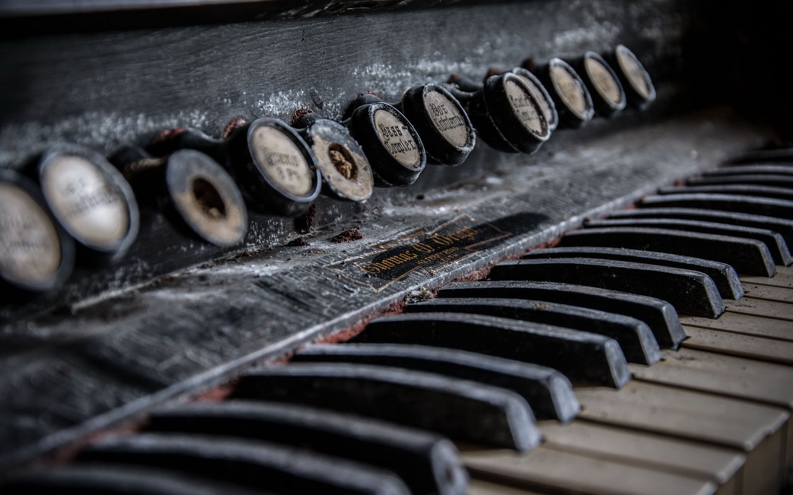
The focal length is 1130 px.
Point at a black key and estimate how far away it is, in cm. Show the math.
Pixel: (402, 401)
Opposite edges: (245, 375), (535, 425)
Size in pixels = √((535 − 245)² + (425 − 375)²) = 294 px
Real size ≈ 7.2 cm
Depth = focal length × real size ÷ size in pixels = 1130 × 7.2 ÷ 294 = 27.7 cm
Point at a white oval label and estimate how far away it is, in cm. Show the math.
Pixel: (85, 200)
Opposite edges: (49, 160), (120, 240)
Size in pixels = √((120 − 49)² + (240 − 160)²) = 107 px
Real size ≈ 2.8 cm
Depth = focal length × real size ÷ size in pixels = 1130 × 2.8 ÷ 107 = 29.6 cm
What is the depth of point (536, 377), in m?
0.287
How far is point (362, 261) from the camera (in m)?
0.367
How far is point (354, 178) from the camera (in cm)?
36.0
